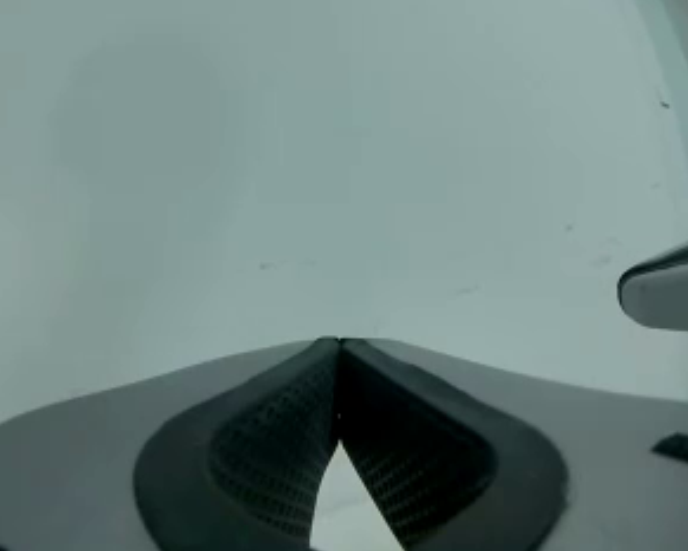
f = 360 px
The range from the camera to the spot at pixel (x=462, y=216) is 19.5 inches.
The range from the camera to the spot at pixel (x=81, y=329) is 12.9 inches.
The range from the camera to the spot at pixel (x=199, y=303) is 14.7 inches.
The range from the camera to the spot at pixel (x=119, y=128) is 12.8 inches.
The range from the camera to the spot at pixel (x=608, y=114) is 26.2 inches.
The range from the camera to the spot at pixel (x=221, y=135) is 14.4 inches.
